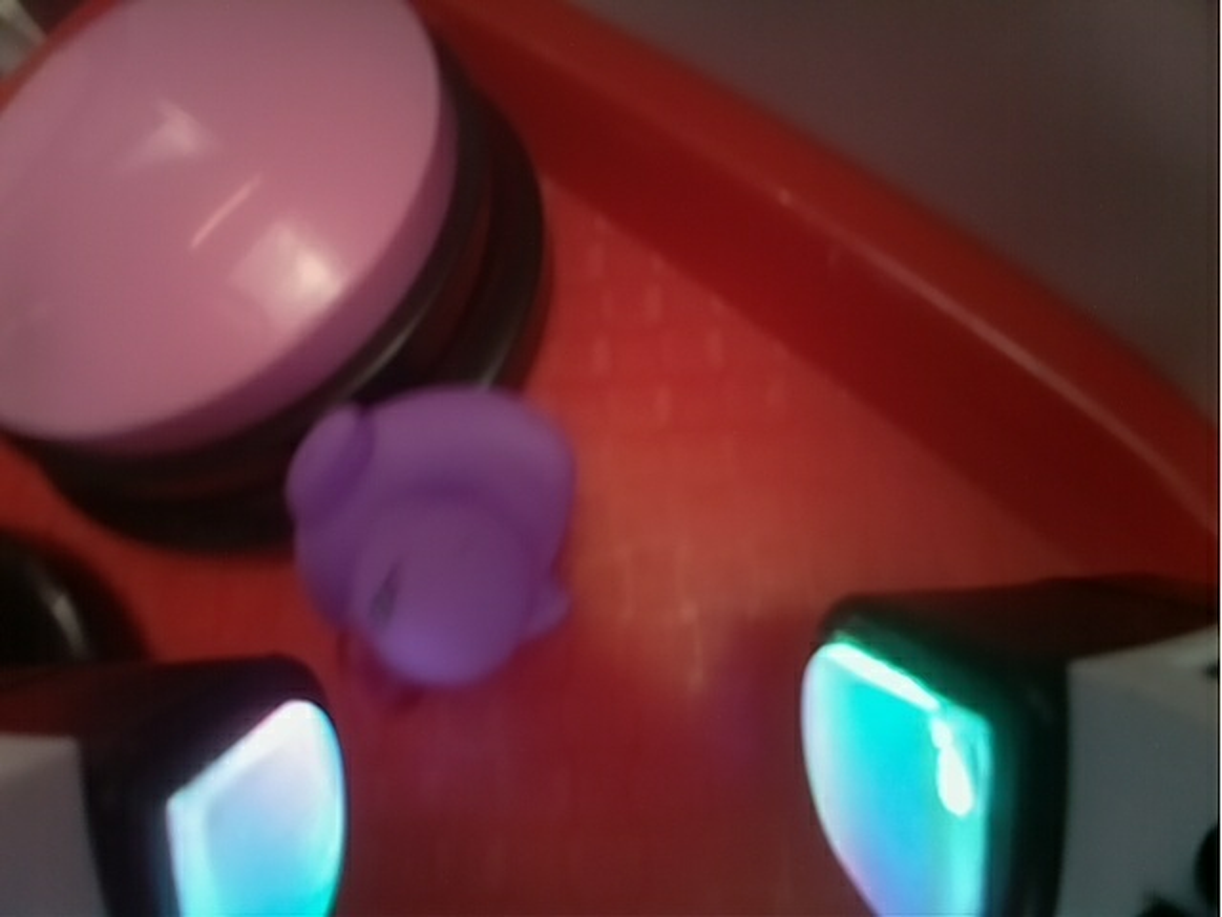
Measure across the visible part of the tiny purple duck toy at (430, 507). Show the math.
Physical span ~ 3.1 cm
Endpoints: (430, 390), (430, 684)
Span in pixels = 684 - 390 = 294 px
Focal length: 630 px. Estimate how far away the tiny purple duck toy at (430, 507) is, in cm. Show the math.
Distance = focal length * physical span / span in pixels = 630 * 3.1 / 294 = 6.6 cm
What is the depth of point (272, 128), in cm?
7.0
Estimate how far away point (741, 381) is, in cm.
9.5
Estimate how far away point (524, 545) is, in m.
0.065
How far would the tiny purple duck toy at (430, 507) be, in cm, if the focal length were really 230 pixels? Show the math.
Distance = focal length * physical span / span in pixels = 230 * 3.1 / 294 = 2.4 cm
